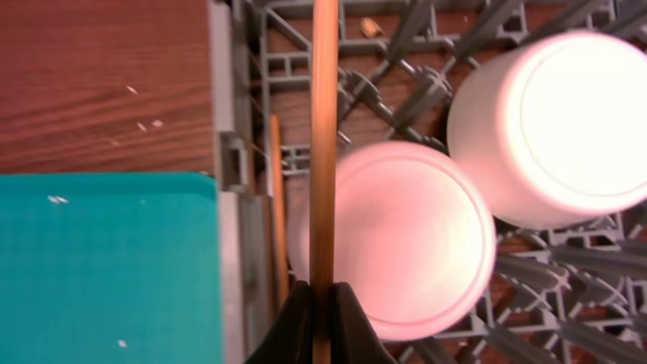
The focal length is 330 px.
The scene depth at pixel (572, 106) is 167 mm.
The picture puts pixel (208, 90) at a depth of 264 mm.
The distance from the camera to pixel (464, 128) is 194 mm.
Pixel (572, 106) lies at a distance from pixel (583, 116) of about 8 mm.
